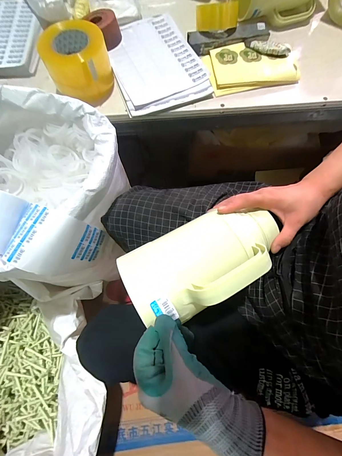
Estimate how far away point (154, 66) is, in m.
0.552
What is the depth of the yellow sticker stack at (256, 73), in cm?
54.9
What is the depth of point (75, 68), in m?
0.459
